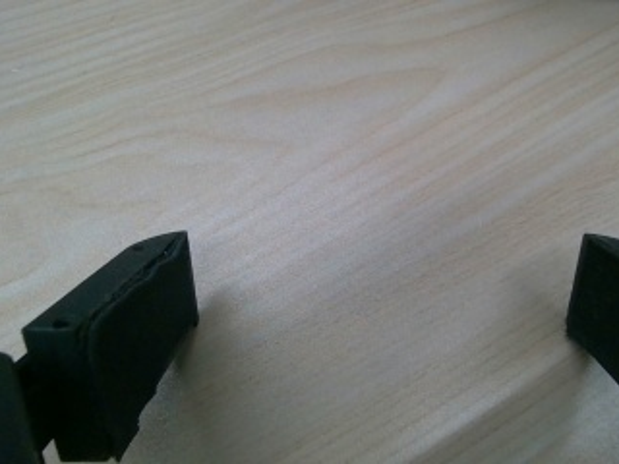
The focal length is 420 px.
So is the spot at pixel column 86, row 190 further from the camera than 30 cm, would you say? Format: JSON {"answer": false}
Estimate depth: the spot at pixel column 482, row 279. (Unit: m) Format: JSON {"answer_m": 0.101}
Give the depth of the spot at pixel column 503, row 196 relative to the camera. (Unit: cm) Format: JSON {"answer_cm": 11.0}
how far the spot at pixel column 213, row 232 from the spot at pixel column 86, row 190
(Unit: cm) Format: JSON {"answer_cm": 4.0}
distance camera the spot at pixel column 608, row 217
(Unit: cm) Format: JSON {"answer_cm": 10.5}
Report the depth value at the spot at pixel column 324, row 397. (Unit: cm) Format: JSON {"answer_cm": 9.2}
